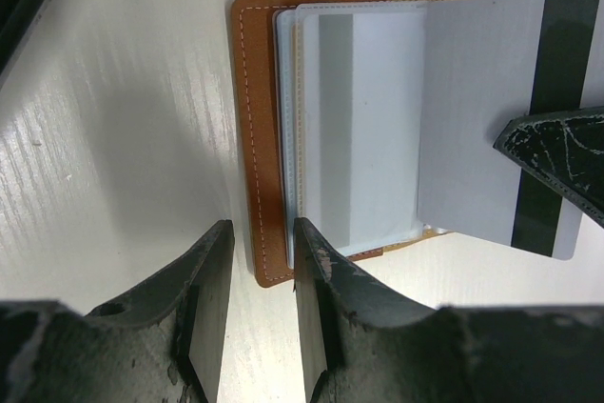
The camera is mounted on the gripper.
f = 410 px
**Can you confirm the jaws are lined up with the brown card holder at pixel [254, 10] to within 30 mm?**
No

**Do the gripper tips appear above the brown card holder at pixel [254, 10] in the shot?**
No

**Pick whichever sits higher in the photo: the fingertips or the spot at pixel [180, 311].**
The fingertips

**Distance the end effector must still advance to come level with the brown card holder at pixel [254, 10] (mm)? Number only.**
41

